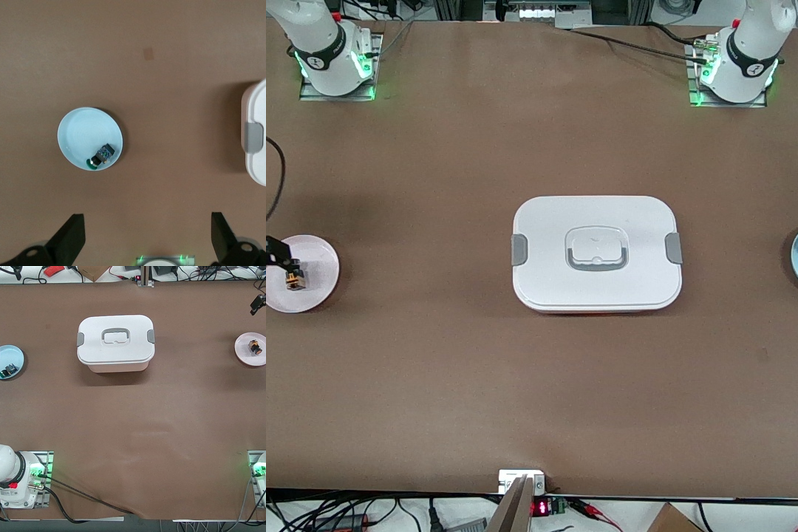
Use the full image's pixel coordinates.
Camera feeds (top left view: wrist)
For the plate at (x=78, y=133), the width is 19 centimetres.
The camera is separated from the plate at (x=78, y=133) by 61 centimetres.
